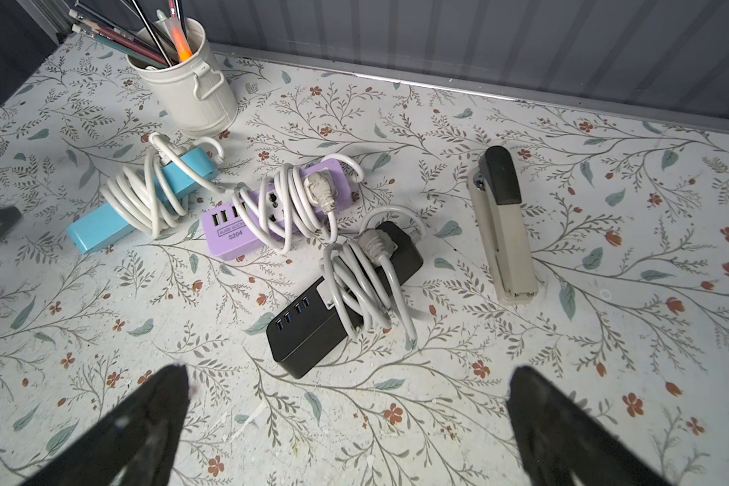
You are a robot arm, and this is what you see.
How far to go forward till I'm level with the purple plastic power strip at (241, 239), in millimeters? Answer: 222 millimeters
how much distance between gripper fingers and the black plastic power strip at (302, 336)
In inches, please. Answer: 8.3 inches
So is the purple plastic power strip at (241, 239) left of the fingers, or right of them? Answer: left
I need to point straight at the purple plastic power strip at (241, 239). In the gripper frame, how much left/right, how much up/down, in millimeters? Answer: left 115 millimeters, then down 100 millimeters
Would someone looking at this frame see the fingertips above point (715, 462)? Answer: yes
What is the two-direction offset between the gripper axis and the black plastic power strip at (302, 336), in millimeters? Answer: left 45 millimeters, then down 144 millimeters
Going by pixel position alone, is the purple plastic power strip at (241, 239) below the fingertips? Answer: no
